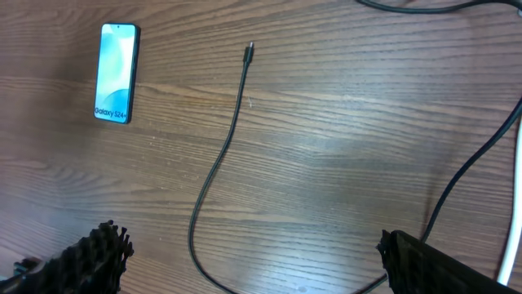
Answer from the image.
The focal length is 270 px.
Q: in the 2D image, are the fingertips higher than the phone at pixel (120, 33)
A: No.
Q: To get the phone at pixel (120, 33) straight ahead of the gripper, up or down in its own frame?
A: It's up in the gripper's frame.
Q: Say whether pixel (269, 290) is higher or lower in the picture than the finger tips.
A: Pixel (269, 290) is lower in the picture.
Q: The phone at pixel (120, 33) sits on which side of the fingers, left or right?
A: My answer: left.
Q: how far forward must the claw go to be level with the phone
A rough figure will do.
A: 38 cm forward.
